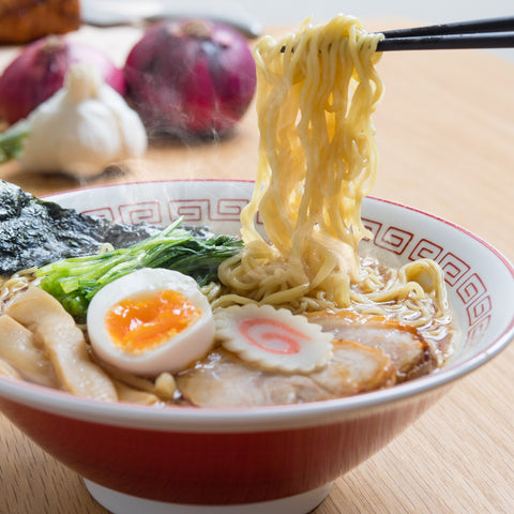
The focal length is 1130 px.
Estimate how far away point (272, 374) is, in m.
0.377
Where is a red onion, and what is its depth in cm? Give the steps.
Position in the image: (191, 77)
Edges: (125, 79), (255, 75)
Size in the image = sqrt((255 - 125)^2 + (79 - 75)^2) = 130 px
Physical size ≈ 8.3 cm
Distance = focal length * physical size / size in the image = 1130 * 8.3 / 130 = 72.1 cm
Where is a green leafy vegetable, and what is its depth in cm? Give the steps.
Position in the image: (132, 258)
Edges: (40, 286), (239, 241)
Size in the image = sqrt((239 - 40)^2 + (286 - 241)^2) = 204 px
Physical size ≈ 8.3 cm
Distance = focal length * physical size / size in the image = 1130 * 8.3 / 204 = 46.0 cm
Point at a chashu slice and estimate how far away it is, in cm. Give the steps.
Position in the image: (283, 386)
Edges: (178, 386), (394, 371)
Size in the image = sqrt((394 - 178)^2 + (386 - 371)^2) = 217 px
Physical size ≈ 7.2 cm
Distance = focal length * physical size / size in the image = 1130 * 7.2 / 217 = 37.5 cm
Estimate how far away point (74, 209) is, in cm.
48.0
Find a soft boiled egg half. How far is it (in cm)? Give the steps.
Position in the image: (151, 322)
Edges: (88, 324), (213, 320)
Size in the image = sqrt((213 - 88)^2 + (324 - 320)^2) = 125 px
Physical size ≈ 4.4 cm
Distance = focal length * physical size / size in the image = 1130 * 4.4 / 125 = 39.8 cm
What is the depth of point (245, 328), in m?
0.404
